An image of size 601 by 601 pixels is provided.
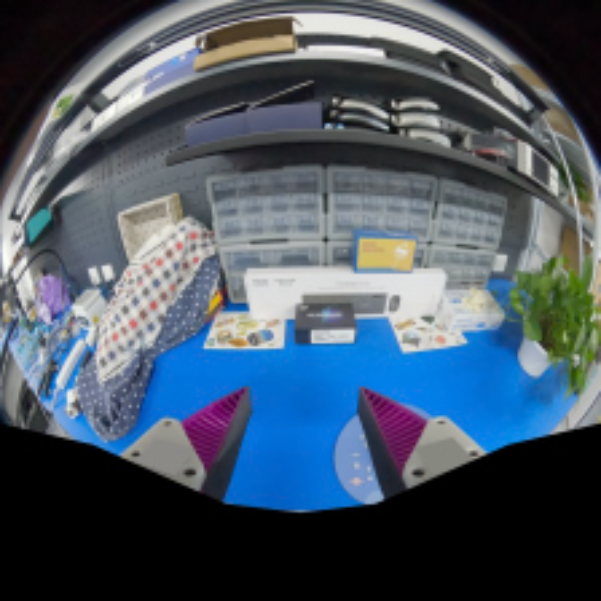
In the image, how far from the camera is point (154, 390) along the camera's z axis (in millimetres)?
439

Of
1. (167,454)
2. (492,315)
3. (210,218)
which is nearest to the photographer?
(167,454)

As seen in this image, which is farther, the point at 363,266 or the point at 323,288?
the point at 323,288

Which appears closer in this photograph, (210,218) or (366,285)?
(366,285)

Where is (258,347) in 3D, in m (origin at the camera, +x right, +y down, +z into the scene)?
(-0.102, 0.115, 0.554)

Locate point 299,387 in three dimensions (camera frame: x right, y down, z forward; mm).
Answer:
(-4, 178, 454)

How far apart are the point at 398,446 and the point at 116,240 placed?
3.628ft

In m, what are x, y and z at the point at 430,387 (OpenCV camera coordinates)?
(0.274, 0.186, 0.417)

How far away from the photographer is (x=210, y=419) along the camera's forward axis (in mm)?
106

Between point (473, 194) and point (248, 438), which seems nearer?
point (248, 438)

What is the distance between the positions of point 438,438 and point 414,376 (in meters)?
0.431

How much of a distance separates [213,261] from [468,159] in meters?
0.676

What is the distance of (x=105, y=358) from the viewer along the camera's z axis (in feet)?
1.372

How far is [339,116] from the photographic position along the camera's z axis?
14.37 inches

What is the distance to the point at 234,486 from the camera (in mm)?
279

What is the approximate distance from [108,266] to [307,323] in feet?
3.204

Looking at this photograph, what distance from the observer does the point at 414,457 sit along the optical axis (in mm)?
68

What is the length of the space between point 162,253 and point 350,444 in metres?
0.608

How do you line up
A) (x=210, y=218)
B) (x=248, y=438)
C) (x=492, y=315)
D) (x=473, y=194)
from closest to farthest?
(x=248, y=438) → (x=473, y=194) → (x=492, y=315) → (x=210, y=218)

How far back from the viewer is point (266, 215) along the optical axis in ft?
1.790

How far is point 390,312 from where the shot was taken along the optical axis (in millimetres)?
602

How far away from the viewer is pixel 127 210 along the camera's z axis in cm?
60.2

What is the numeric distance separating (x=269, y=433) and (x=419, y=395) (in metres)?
0.304
